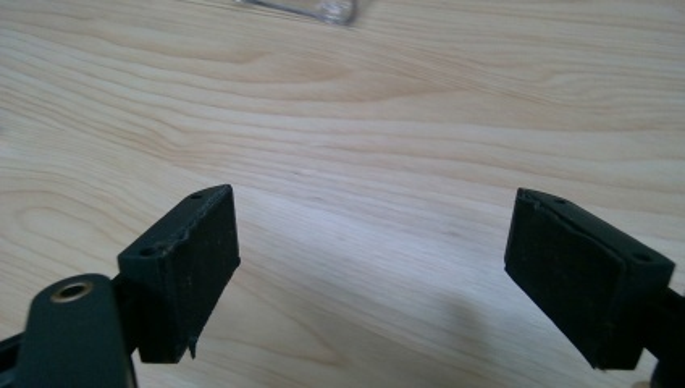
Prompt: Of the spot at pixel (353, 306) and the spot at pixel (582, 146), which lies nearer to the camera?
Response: the spot at pixel (353, 306)

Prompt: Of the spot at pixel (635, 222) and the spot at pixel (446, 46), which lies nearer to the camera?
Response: the spot at pixel (635, 222)

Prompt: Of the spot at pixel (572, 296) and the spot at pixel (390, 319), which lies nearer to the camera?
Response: the spot at pixel (572, 296)

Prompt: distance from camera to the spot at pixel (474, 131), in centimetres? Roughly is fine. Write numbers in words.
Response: sixteen centimetres

